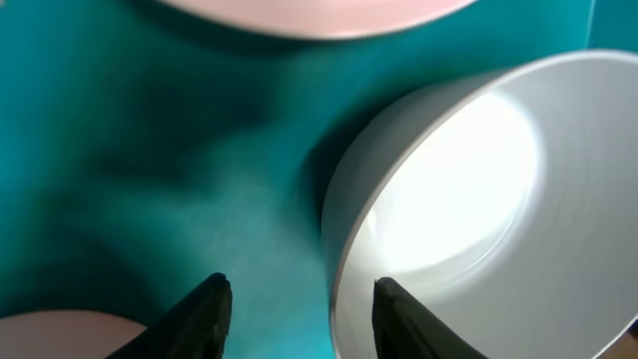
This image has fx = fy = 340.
what's the forward distance to the round plate at (296, 8) from the fingertips along the approach axis
Answer in cm. Reply in plain English. 3 centimetres.
To aim at the round plate at (296, 8), where should the TCP go, across and up or down, in cm? Reply in plain English. The move is 0 centimetres left and 7 centimetres up.
